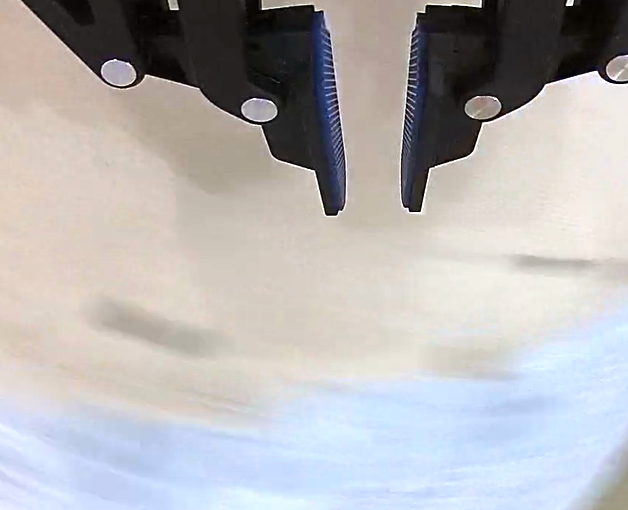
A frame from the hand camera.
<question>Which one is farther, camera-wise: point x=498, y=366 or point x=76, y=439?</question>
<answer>point x=498, y=366</answer>
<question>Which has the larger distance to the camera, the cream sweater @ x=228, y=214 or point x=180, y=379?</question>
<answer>point x=180, y=379</answer>
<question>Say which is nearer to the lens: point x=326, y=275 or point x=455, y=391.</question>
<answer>point x=326, y=275</answer>
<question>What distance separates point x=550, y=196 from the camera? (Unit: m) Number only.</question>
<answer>0.210</answer>
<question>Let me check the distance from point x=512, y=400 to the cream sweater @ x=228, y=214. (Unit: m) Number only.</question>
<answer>0.244</answer>
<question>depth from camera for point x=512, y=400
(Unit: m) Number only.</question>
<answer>0.293</answer>
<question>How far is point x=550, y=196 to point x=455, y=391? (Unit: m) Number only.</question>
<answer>0.129</answer>
